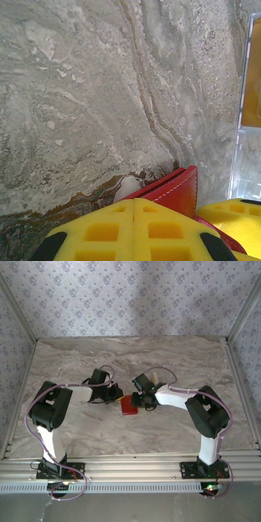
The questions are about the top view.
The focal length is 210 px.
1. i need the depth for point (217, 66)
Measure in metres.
0.147
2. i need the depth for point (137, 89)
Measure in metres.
0.096
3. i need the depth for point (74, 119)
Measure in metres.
0.076
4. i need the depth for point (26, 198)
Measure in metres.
0.068
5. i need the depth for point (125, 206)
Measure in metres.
0.081
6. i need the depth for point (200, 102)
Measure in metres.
0.140
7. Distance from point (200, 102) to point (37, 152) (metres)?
0.107
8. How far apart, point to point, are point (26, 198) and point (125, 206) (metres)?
0.035
